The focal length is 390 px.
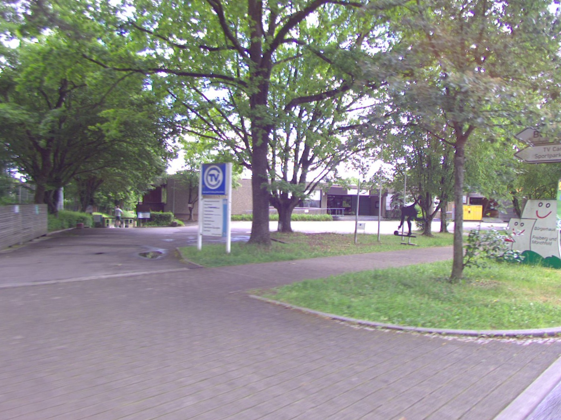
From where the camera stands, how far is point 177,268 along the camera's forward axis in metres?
9.82

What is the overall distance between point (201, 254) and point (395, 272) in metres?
5.93

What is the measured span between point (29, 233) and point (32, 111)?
8.15 m

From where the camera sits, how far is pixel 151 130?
27163 mm

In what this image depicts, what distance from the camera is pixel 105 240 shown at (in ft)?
58.5

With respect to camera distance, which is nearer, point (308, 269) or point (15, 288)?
point (15, 288)

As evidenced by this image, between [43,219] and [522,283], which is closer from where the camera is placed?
[522,283]

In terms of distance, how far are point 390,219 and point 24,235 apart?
127 feet

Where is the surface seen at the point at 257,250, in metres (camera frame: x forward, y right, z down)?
(12.96, -0.76, 1.29)

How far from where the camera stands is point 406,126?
25.5ft

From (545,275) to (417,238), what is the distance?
14.5 metres

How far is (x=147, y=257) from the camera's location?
1243cm

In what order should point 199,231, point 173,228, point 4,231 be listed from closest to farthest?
point 199,231, point 4,231, point 173,228

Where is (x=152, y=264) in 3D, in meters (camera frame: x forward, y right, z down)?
(10.24, -3.36, 1.39)

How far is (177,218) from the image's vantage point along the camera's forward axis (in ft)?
130

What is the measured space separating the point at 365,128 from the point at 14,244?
14.9m

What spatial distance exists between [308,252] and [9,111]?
14.8 metres

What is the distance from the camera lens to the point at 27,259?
11544 millimetres

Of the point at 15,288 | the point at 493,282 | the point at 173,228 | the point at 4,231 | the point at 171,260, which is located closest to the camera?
the point at 15,288

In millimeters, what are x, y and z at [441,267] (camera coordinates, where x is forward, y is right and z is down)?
(8918, 3718, 1273)

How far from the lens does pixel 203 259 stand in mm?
10963

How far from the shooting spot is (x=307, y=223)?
3696 centimetres

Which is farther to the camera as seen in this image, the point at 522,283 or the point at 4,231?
the point at 4,231
